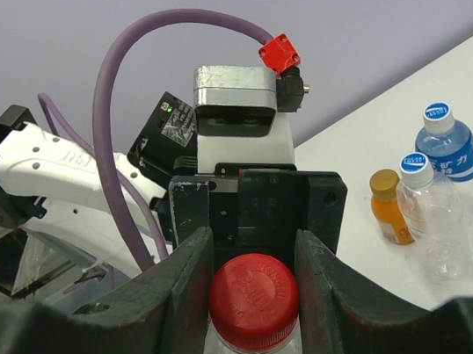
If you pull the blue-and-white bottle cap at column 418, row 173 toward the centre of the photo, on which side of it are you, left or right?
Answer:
left
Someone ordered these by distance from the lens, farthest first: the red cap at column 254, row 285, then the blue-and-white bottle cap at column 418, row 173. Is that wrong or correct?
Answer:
wrong
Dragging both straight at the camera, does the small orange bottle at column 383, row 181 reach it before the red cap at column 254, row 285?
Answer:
no
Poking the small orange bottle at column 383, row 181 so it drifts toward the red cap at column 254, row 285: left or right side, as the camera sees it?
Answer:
right
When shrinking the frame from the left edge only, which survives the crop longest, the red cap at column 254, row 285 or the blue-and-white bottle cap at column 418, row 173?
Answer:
the blue-and-white bottle cap
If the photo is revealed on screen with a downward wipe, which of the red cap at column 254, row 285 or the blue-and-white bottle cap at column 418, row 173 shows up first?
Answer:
the blue-and-white bottle cap
